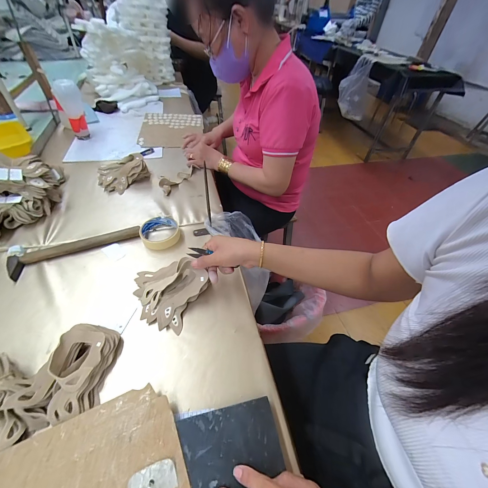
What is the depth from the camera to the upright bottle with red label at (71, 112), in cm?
81.5
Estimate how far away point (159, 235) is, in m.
0.547
